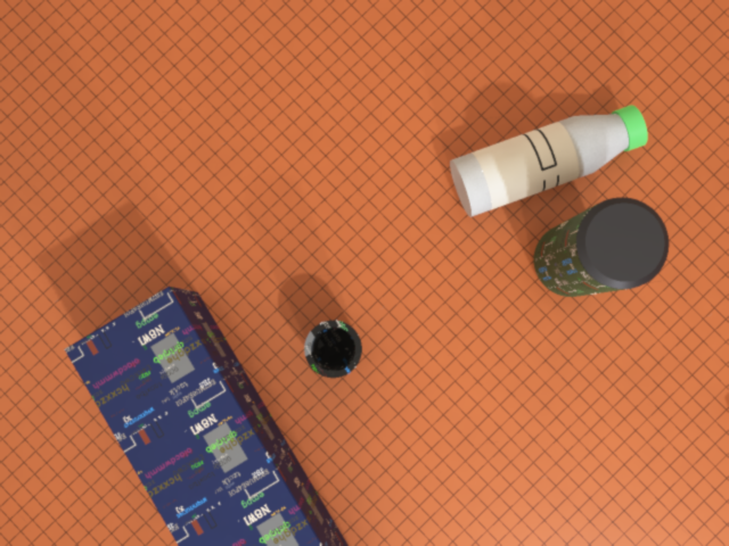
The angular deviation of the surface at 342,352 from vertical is 90°.
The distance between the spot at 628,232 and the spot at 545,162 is 0.113 m.
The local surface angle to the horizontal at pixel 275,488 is 0°.
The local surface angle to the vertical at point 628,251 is 90°.
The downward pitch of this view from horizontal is 86°.
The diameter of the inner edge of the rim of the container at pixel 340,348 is 0.030 m.
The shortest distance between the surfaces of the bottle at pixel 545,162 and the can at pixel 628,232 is 0.026 m.
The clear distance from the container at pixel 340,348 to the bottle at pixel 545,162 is 0.114 m.
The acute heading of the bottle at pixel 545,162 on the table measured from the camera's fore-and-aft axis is 74°.
